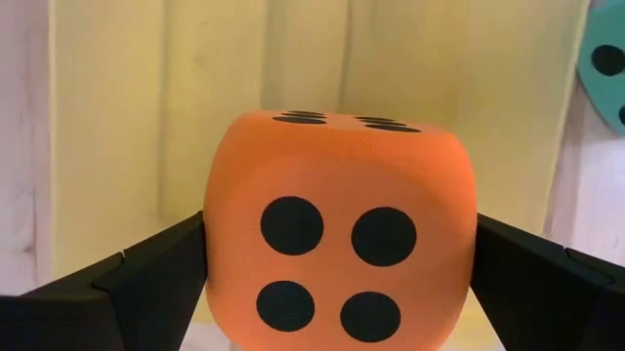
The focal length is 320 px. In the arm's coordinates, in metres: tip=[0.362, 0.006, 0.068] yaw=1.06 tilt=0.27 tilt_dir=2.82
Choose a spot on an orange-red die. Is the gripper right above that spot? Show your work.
Orange-red die: at (342, 213)
Where the gripper would land: (339, 229)
Offset right in the picture ≈ -0.001 m
Offset up in the picture ≈ 0.011 m
Picture right, in the arm's axes = (cos(yaw), sin(yaw)) = (cos(1.06), sin(1.06)) = (0.489, 0.872)
Picture up, in the arm's axes = (-sin(yaw), cos(yaw)) = (-0.872, 0.489)
Move = offset right × picture right + offset up × picture up = -0.001 × (0.489, 0.872) + 0.011 × (-0.872, 0.489) = (-0.010, 0.005) m
New position = tip + move = (0.362, 0.006) + (-0.010, 0.005) = (0.352, 0.011) m
Distance to move = √((-0.010)² + 0.005²) = 0.011 m
Lined up (within 0.02 m)? 0.011 < 0.02, so yes
